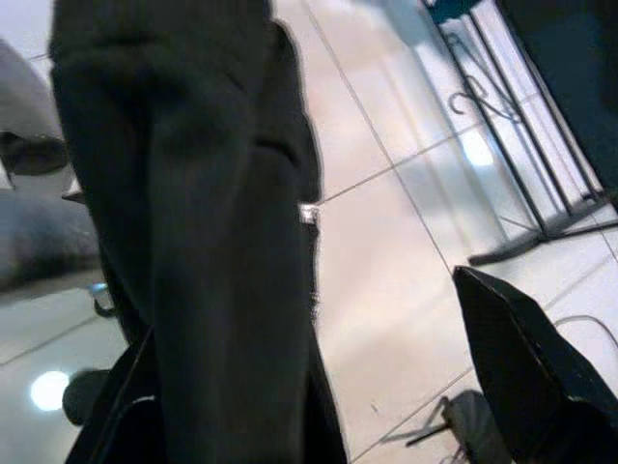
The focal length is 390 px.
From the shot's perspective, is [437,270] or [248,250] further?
[437,270]

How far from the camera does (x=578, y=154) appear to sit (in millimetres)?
1001

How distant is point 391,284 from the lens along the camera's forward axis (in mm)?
877

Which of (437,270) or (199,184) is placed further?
(437,270)

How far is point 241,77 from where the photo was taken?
3.26 inches

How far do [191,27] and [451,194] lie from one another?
0.936 m

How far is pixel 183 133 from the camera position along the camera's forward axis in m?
0.074

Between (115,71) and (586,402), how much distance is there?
10.2 cm

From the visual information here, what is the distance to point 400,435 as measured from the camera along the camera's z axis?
833 millimetres

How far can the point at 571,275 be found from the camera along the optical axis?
95.4 cm

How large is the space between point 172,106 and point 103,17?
0.080 ft

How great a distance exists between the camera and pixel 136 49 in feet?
0.244

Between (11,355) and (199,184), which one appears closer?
(199,184)

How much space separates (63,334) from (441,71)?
1.027 metres

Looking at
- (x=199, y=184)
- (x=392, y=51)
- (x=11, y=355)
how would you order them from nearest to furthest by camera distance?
(x=199, y=184), (x=11, y=355), (x=392, y=51)

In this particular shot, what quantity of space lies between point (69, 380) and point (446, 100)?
1018 mm

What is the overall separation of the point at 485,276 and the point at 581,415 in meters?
0.037

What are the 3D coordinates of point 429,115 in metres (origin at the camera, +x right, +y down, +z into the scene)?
(0.296, -0.271, 0.970)

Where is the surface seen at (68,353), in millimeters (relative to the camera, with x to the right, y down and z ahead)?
(-432, 230, 695)

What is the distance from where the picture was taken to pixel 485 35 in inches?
40.29

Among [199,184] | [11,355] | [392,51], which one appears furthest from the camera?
[392,51]

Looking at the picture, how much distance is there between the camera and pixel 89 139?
7.8 cm

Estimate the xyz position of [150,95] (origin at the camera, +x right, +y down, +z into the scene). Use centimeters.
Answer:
(-3.0, -2.5, 7.4)
